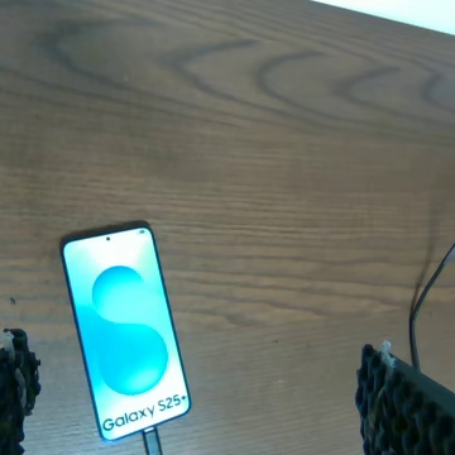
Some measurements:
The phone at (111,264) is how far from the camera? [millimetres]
approximately 326 millimetres
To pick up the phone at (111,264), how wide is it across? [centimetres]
approximately 7 centimetres
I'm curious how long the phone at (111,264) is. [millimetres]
approximately 161 millimetres
